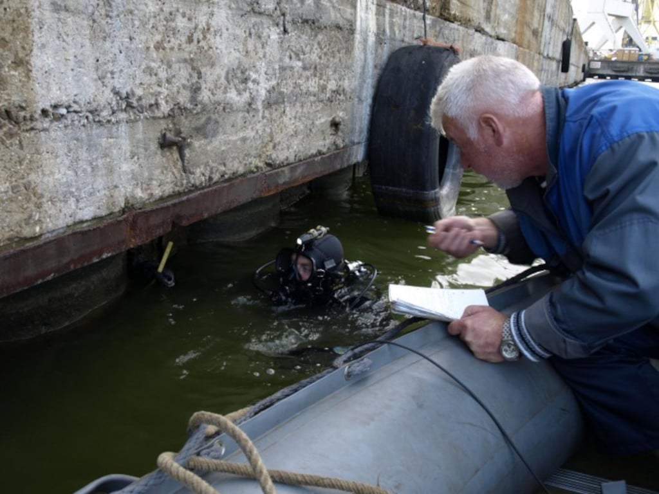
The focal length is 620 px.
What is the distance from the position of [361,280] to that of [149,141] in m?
1.81

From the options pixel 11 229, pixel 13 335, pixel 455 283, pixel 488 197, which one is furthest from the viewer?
pixel 488 197

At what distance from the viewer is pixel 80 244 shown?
9.06 ft

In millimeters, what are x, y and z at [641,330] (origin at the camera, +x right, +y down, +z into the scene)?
(1113, 299, 2209)

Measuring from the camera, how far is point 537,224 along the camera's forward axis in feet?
7.61

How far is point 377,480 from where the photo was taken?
5.20 ft

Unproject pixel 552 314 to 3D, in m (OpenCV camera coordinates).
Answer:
(0.72, 0.22, 2.00)

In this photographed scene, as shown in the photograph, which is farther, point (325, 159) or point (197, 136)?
point (325, 159)

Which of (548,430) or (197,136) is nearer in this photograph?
(548,430)

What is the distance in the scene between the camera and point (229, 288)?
13.9ft

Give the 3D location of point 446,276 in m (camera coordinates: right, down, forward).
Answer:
(0.90, 0.23, 4.77)

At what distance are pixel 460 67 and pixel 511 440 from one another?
4.20 ft

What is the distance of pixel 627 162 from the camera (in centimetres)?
180

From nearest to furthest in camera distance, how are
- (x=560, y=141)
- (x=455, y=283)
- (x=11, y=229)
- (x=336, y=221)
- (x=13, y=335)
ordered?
1. (x=560, y=141)
2. (x=11, y=229)
3. (x=13, y=335)
4. (x=455, y=283)
5. (x=336, y=221)

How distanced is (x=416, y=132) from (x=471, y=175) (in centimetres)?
376

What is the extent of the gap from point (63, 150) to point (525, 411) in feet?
6.94

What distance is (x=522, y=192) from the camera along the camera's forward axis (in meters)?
2.31

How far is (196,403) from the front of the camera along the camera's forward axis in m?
2.95

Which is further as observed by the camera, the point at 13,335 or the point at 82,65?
the point at 13,335

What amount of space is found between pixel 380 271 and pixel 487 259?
1.02 metres

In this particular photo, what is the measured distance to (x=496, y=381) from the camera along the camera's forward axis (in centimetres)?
213

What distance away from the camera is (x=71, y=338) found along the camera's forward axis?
133 inches

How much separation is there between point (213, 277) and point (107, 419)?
172 centimetres
